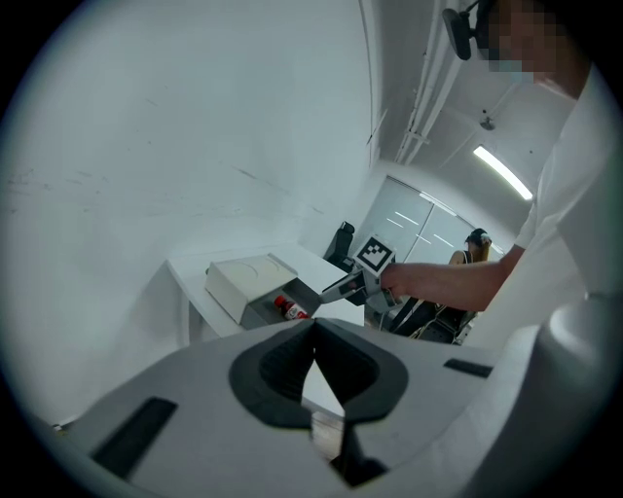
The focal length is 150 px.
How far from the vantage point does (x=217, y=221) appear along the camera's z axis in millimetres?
365

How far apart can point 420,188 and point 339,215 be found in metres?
1.664

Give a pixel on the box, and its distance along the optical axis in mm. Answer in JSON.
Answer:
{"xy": [242, 279], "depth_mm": 254}

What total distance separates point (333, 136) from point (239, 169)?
22.42 inches

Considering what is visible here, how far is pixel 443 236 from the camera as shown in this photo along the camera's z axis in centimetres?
206.6

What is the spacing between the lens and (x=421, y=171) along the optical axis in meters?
2.018

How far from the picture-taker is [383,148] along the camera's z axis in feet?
6.813

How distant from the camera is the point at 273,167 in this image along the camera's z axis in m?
0.447

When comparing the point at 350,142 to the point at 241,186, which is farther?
the point at 350,142

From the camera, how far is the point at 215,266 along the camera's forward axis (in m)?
0.238

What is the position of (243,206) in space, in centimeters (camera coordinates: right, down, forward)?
(-21.9, -13.2, 42.8)

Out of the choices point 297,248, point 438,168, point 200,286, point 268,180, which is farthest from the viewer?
point 438,168

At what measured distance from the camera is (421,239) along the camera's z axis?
7.169 feet

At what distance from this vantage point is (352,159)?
109.1 centimetres

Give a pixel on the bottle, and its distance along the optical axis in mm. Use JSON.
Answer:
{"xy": [289, 308], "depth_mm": 281}

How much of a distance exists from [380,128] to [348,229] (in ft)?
4.662

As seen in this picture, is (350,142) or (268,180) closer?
(268,180)

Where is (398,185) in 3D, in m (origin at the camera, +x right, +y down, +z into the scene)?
(1.442, -1.076, 2.178)

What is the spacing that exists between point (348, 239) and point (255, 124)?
2.136 m
